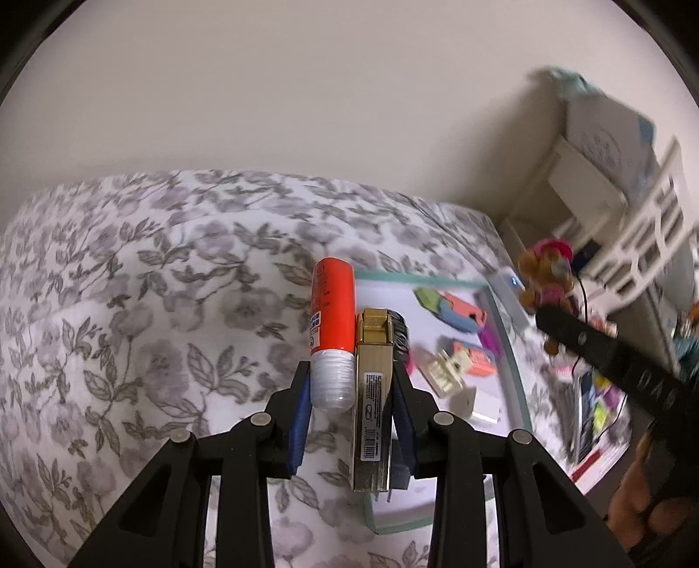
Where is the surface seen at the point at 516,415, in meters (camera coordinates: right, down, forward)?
(0.228, 0.156, 0.288)

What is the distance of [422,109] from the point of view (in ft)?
1.268

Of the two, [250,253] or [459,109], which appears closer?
[250,253]

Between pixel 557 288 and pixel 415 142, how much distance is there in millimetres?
431

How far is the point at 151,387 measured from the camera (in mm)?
215

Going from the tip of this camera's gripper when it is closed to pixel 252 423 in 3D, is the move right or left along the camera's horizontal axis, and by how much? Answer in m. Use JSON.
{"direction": "left", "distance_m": 0.029}

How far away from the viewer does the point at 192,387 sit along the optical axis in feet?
0.757

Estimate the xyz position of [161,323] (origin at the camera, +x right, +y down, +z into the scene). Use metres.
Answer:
(-0.215, 0.027, 0.254)

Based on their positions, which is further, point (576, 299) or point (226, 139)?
point (226, 139)

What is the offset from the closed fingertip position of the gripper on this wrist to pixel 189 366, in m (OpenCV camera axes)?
(-0.167, 0.035, 0.110)

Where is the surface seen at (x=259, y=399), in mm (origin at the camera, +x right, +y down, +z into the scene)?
(-89, 99, 245)

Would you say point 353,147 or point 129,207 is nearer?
point 129,207

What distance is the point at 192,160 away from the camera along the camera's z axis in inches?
15.94

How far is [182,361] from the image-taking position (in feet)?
0.792

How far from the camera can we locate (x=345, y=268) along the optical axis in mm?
129

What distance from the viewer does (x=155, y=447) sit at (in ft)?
0.606

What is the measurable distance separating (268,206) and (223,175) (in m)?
0.132

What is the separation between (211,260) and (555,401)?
1.862 ft

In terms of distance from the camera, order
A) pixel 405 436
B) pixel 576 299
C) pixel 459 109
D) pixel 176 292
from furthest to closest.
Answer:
pixel 459 109
pixel 176 292
pixel 576 299
pixel 405 436

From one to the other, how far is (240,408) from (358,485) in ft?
0.610

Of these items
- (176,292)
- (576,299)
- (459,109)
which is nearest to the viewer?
(576,299)

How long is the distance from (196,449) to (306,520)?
207 mm

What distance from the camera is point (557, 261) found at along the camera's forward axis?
131 millimetres

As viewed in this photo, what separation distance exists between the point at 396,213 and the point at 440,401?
1.068 feet

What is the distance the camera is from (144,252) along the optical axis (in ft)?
0.953

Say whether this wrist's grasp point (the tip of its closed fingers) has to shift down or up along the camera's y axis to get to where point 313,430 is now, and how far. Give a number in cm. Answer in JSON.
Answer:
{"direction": "down", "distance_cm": 9.4}

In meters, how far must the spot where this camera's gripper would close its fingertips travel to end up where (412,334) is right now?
0.212
